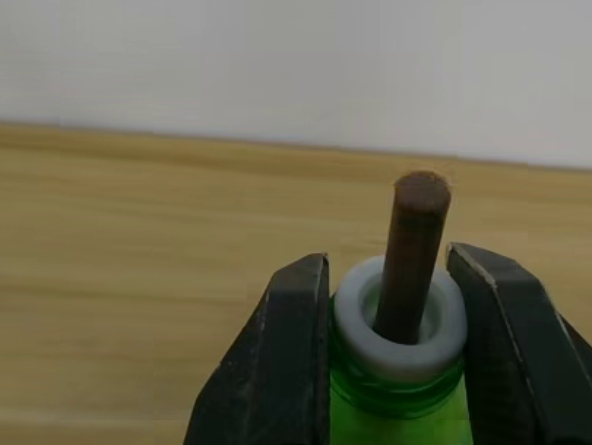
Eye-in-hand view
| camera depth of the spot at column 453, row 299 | 85 mm |
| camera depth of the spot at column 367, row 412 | 85 mm |
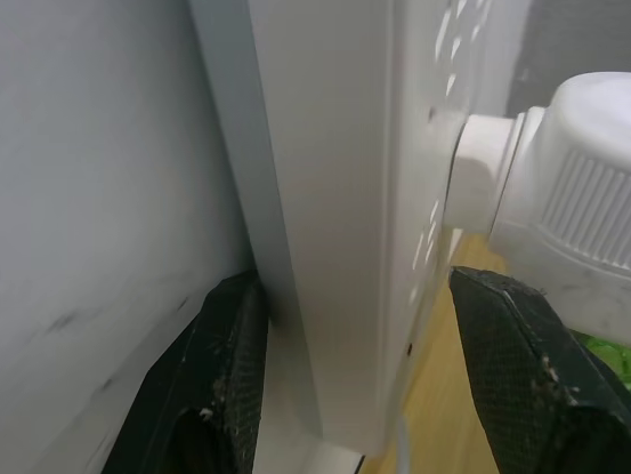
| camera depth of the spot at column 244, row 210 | 77 mm |
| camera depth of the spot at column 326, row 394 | 109 mm |
